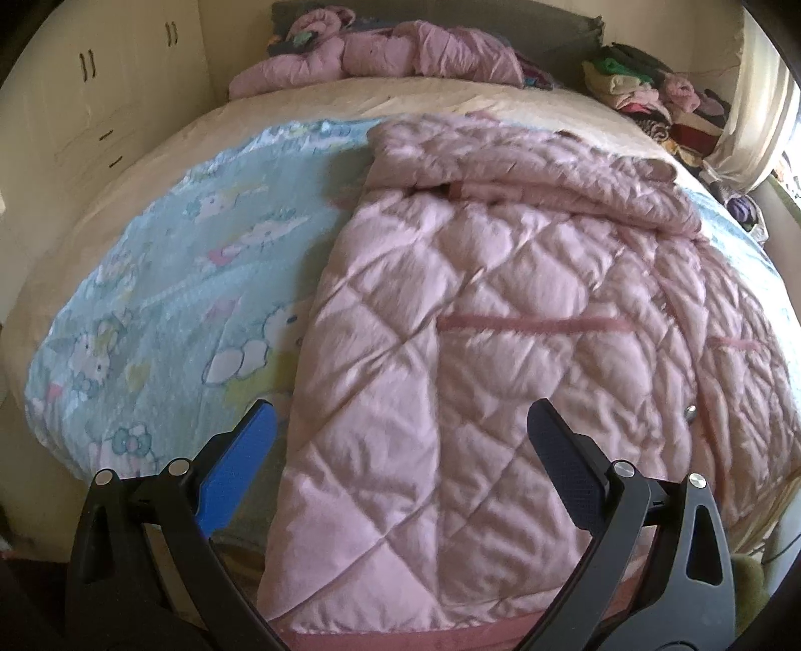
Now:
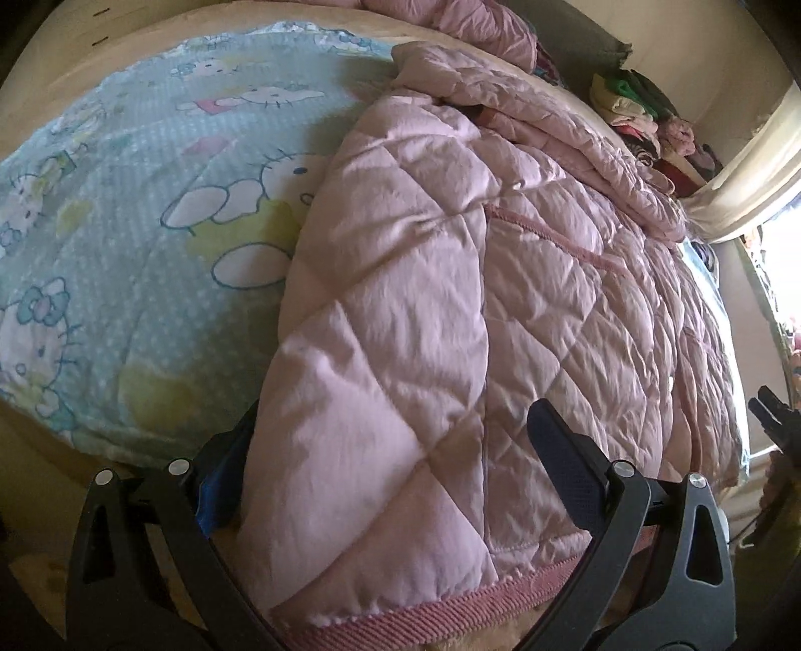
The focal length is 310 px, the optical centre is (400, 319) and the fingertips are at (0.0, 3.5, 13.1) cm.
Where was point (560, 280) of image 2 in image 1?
[509, 374]
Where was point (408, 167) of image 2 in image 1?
[368, 299]
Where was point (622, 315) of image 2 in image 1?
[598, 378]
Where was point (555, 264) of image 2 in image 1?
[504, 360]
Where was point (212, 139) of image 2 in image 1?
[223, 301]
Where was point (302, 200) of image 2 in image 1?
[297, 344]
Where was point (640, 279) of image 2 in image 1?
[634, 317]
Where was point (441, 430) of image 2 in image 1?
[394, 519]
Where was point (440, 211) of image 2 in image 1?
[392, 342]
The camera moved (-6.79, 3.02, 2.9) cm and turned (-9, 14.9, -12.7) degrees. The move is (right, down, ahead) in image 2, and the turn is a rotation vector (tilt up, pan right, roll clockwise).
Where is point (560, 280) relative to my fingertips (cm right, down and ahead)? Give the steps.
Match in image 1: (509, 374)
Lens distortion: too large to triangulate
Estimated depth ≈ 13.9 cm
Right of the camera ≈ 8.0 cm
Down from the camera ≈ -1.9 cm
From the fingertips = (right, down, depth) - fingertips = (8.0, -1.9, 13.9) - (0.0, 3.5, 13.1) = (8.0, -5.4, 0.8) cm
If I closed now, would that point be between the fingertips? no
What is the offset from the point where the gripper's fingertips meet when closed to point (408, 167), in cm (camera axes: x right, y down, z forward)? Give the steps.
Match in image 1: (368, 299)
Lens distortion: small
Without the rotation = (368, 299) rotated by (9, -14.9, 12.7) degrees = (292, 230)
Shift in x = 292 - 408 = -116 px
Pixels from centre = 292 - 400 = -108 px
Depth = (focal length * move right - pixels from centre * move ahead) / shift = (310 * (-6.79) - (-108) * 2.9) / (-116) = (-2104.9 - (-313.2)) / (-116) = -1791.7 / (-116) = 15.4 cm
Right of the camera ≈ 0.5 cm
Down from the camera ≈ -8.3 cm
From the fingertips = (right, down, depth) - fingertips = (0.5, -8.3, 15.4) - (0.0, 3.5, 13.1) = (0.5, -11.8, 2.3) cm
If I closed now, would that point be between the fingertips? no
